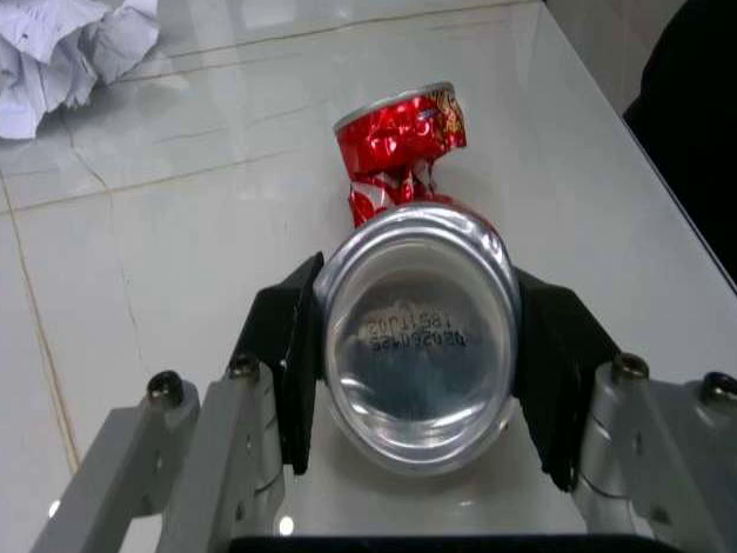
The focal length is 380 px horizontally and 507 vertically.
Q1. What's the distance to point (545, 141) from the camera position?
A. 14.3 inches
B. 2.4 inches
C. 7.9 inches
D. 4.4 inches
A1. C

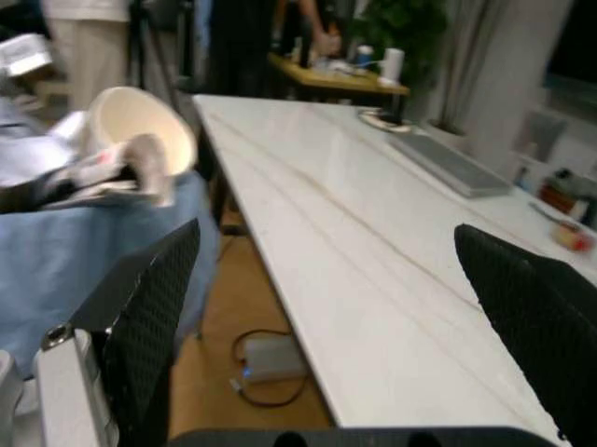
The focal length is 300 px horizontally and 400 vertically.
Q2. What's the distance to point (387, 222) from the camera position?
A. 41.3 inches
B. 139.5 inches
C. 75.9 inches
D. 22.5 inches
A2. D

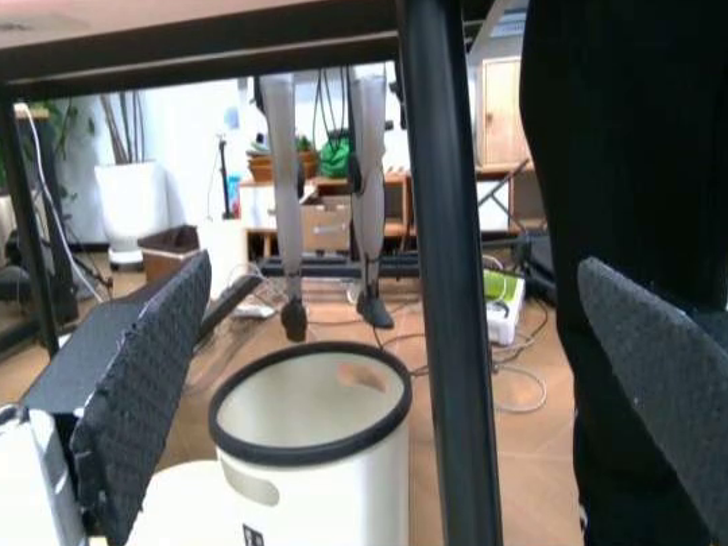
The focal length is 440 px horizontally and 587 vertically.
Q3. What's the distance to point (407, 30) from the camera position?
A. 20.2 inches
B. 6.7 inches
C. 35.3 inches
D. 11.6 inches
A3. D

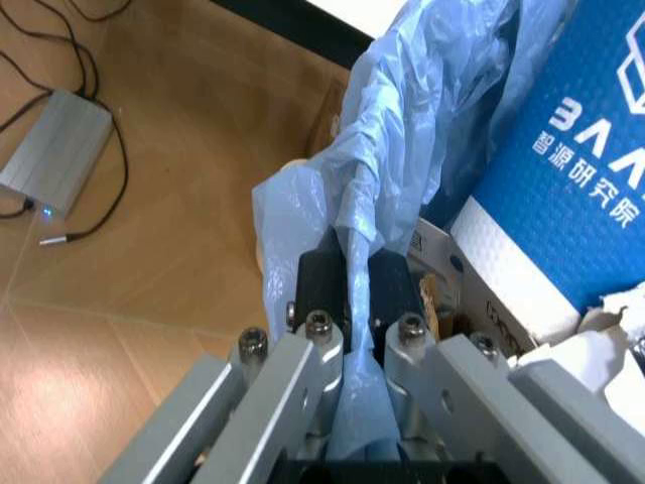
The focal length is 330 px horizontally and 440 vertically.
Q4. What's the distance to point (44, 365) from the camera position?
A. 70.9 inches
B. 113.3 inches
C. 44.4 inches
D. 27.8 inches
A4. D

